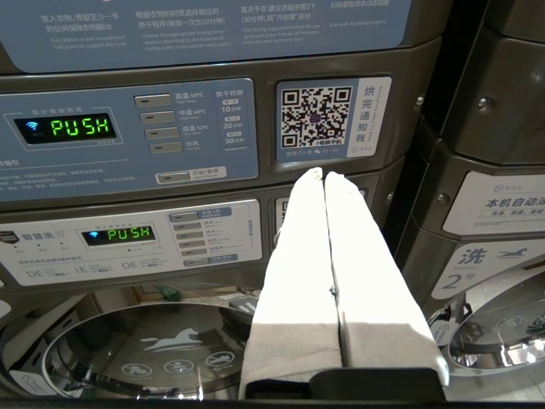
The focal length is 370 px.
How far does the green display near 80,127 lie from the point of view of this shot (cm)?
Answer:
30.9 cm.
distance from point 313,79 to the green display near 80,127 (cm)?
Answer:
19.4 cm.
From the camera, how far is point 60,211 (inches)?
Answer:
14.7 in.
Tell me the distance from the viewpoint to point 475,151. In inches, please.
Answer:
16.0 in.
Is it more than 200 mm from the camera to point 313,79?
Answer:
Yes.
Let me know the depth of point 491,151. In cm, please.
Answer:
39.8 cm.
